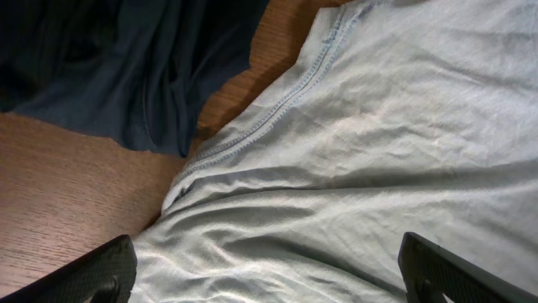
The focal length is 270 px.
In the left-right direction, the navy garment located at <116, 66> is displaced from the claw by 80 mm to the left.
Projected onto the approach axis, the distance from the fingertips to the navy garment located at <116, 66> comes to 78 mm.
